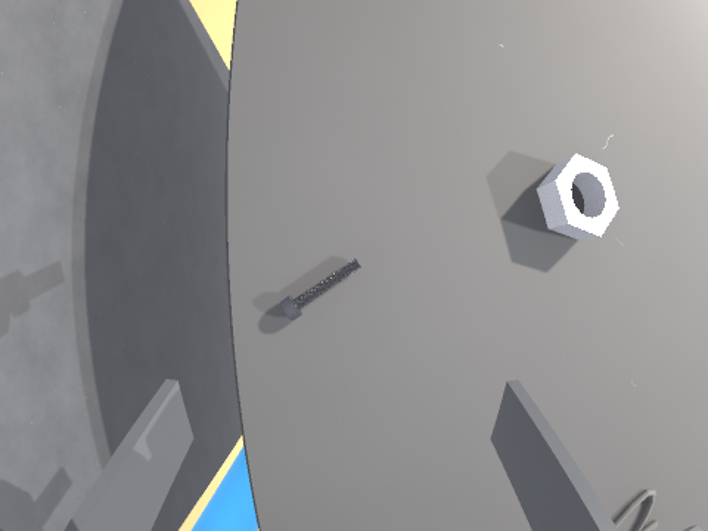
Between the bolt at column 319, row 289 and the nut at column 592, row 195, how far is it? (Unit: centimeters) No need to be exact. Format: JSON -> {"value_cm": 16}
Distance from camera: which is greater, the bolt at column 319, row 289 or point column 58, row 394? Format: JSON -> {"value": "point column 58, row 394"}
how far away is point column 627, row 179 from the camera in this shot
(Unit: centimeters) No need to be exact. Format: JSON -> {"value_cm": 18}
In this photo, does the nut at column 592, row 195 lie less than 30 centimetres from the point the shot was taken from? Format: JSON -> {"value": true}
